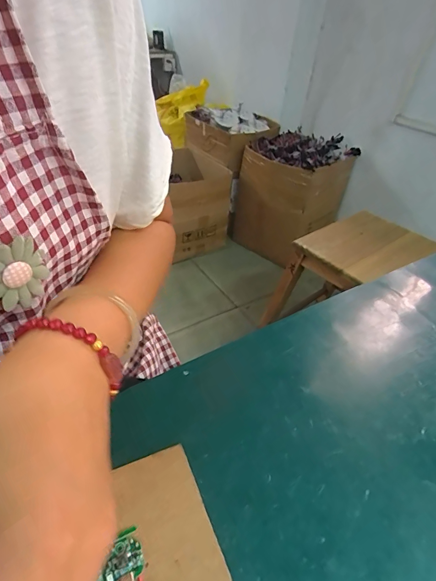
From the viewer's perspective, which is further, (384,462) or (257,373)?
(257,373)

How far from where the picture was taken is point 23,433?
5.11 inches

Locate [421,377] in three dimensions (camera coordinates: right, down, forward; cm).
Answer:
(18.8, 8.0, 31.3)

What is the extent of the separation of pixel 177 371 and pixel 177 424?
0.153 ft

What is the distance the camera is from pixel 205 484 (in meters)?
0.227

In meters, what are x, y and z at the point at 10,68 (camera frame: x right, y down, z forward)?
(-0.098, -0.105, 0.161)

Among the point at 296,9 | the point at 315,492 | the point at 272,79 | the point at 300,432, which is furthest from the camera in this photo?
the point at 272,79

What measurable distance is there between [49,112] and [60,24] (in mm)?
43

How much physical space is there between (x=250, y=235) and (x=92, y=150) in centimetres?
153.2

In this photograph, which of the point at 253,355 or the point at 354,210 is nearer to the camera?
the point at 253,355

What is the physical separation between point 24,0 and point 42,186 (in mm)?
85

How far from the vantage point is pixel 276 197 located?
145.2 cm

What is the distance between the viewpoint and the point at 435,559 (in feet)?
0.688

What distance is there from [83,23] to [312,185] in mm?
1324

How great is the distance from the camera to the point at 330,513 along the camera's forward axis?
225 millimetres

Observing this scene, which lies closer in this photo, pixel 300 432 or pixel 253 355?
pixel 300 432

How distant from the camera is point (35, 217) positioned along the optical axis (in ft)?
0.615

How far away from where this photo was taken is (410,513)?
0.229m

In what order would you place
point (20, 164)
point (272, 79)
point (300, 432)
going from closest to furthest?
1. point (20, 164)
2. point (300, 432)
3. point (272, 79)

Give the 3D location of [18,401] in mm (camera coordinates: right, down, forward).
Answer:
(-80, 44, 138)

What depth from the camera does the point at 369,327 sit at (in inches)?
14.09

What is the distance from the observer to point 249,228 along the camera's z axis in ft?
5.548

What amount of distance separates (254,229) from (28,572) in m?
1.601
